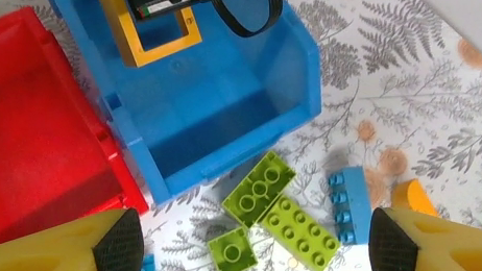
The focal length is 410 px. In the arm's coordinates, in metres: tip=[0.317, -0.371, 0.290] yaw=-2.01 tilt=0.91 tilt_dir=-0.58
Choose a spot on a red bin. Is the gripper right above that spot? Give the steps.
Red bin: pixel (5, 141)
Spot straight below the gripper: (195, 259)
Gap right in the image ≈ -0.166 m
Gap up in the image ≈ 0.091 m
Image right, in the arm's axes = (cos(yaw), sin(yaw)) = (cos(-2.01), sin(-2.01)) = (-0.425, -0.905)
Image up, in the arm's axes = (-sin(yaw), cos(yaw)) = (0.905, -0.425)
Move = gap right · image right + gap up · image up = -0.166 · (-0.425, -0.905) + 0.091 · (0.905, -0.425) = (0.153, 0.112) m
Target = tip + move = (0.317, -0.371) + (0.153, 0.112) = (0.470, -0.259) m
Distance to move = √(0.153² + 0.112²) = 0.190 m
Lined up (within 0.02 m)? 0.190 ≥ 0.02, so no
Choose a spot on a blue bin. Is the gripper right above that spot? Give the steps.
Blue bin: pixel (271, 101)
Spot straight below the gripper: (195, 259)
Gap right in the image ≈ 0.066 m
Gap up in the image ≈ 0.139 m
Image right, in the arm's axes = (cos(yaw), sin(yaw)) = (cos(-2.01), sin(-2.01)) = (-0.425, -0.905)
Image up, in the arm's axes = (-sin(yaw), cos(yaw)) = (0.905, -0.425)
Move = gap right · image right + gap up · image up = 0.066 · (-0.425, -0.905) + 0.139 · (0.905, -0.425) = (0.098, -0.119) m
Target = tip + move = (0.317, -0.371) + (0.098, -0.119) = (0.415, -0.490) m
Distance to move = √(0.098² + (-0.119)²) = 0.154 m
Lined up (within 0.02 m)? 0.154 ≥ 0.02, so no
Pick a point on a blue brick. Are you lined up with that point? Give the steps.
Blue brick: pixel (345, 200)
Spot straight below the gripper: (195, 259)
Gap right in the image ≈ 0.124 m
Gap up in the image ≈ 0.045 m
Image right, in the arm's axes = (cos(yaw), sin(yaw)) = (cos(-2.01), sin(-2.01)) = (-0.425, -0.905)
Image up, in the arm's axes = (-sin(yaw), cos(yaw)) = (0.905, -0.425)
Move = gap right · image right + gap up · image up = 0.124 · (-0.425, -0.905) + 0.045 · (0.905, -0.425) = (-0.012, -0.131) m
Target = tip + move = (0.317, -0.371) + (-0.012, -0.131) = (0.305, -0.502) m
Distance to move = √((-0.012)² + (-0.131)²) = 0.132 m
Lined up (within 0.02 m)? 0.132 ≥ 0.02, so no
